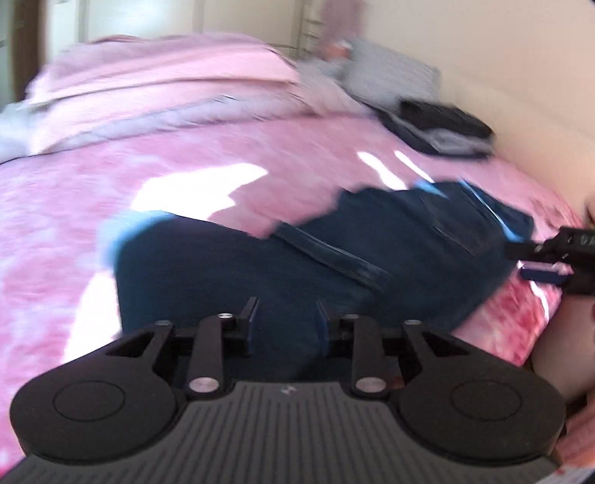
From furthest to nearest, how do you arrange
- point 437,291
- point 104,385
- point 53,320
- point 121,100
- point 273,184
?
point 121,100 → point 273,184 → point 437,291 → point 53,320 → point 104,385

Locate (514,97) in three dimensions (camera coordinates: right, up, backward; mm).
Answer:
(901, 588, -811)

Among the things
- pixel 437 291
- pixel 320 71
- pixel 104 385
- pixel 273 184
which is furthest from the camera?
pixel 320 71

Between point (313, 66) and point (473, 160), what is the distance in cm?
87.8

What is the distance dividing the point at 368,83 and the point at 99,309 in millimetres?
1058

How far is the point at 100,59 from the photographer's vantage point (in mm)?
469

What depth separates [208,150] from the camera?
573 millimetres

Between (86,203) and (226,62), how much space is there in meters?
0.51

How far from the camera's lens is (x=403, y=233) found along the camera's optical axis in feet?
1.12

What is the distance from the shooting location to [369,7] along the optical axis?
1410 millimetres

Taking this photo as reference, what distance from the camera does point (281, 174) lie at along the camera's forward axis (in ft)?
1.67

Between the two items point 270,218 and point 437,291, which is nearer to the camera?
point 437,291

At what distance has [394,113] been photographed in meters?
0.91

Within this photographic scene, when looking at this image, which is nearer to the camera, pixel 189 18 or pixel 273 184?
pixel 273 184

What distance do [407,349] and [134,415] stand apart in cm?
8.0

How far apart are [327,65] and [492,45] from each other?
0.83 m

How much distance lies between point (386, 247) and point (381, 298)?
0.08 m

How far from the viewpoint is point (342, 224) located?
0.35 meters

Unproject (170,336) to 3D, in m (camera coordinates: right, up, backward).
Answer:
(-0.043, -0.032, -0.086)

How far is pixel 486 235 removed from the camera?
0.37m

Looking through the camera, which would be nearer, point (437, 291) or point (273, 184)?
point (437, 291)

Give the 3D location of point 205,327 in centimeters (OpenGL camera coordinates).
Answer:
(-3.1, -2.9, -9.0)

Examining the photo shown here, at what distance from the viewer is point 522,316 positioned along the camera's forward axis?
0.27 metres
